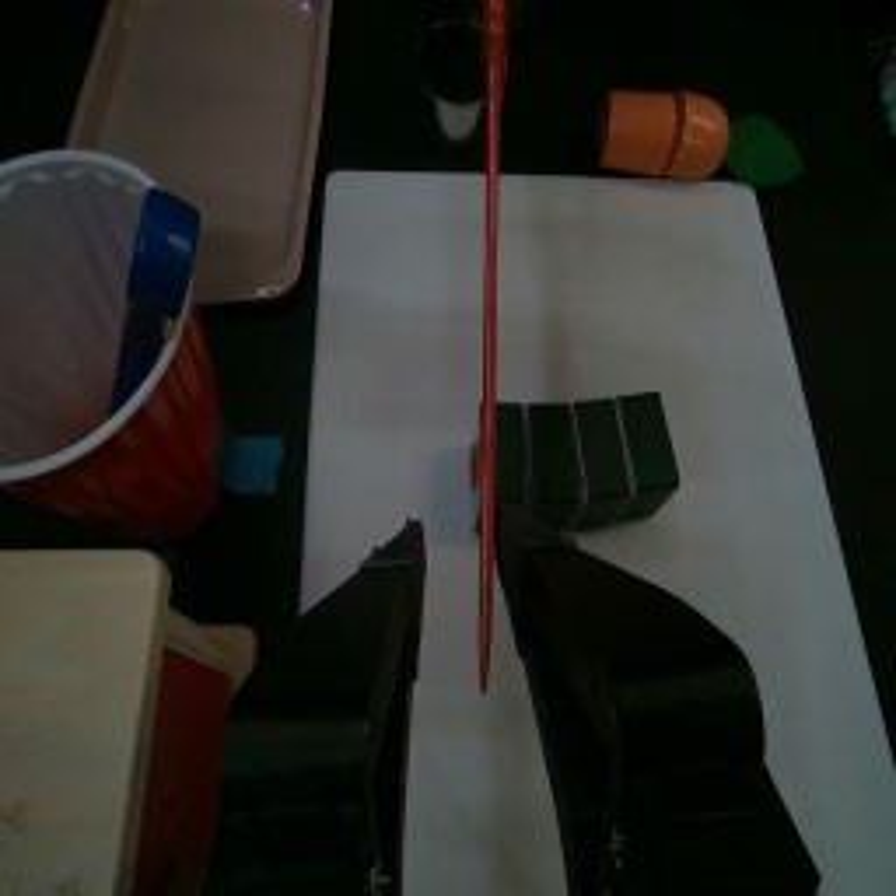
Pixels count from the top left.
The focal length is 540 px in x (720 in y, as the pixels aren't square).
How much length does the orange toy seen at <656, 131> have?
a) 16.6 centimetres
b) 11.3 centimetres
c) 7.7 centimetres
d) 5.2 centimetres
c
